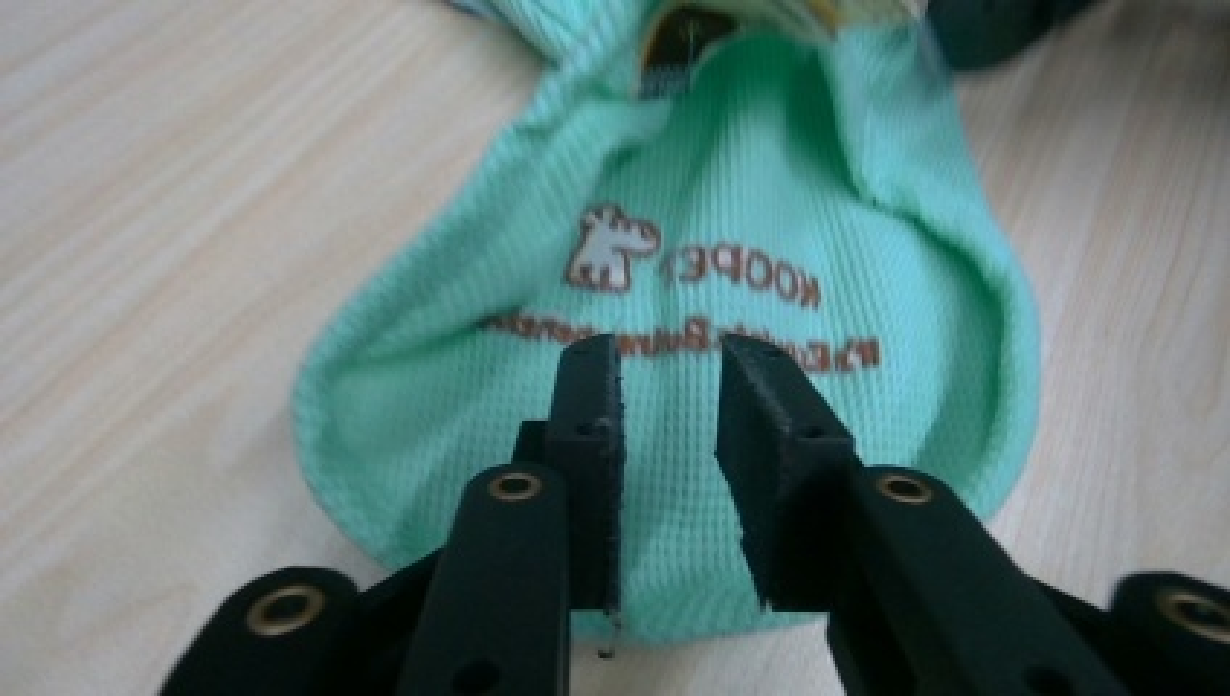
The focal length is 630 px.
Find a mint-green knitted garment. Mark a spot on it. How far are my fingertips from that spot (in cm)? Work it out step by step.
Where the fingertips would meet: at (668, 390), depth ≈ 11.4 cm
Mint-green knitted garment: at (758, 207), depth ≈ 15.3 cm
Forward = object depth − fingertip depth = 15.3 − 11.4 = 3.9 cm
Right of the fingertips ≈ 2.5 cm
Down from the fingertips ≈ -4.2 cm
Distance = √(forward² + right² + down²) = √(3.9² + 2.5² + (-4.2)²) = 6.3 cm
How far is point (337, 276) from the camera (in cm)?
14.6
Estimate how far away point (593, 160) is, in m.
0.155
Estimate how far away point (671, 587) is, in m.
0.108
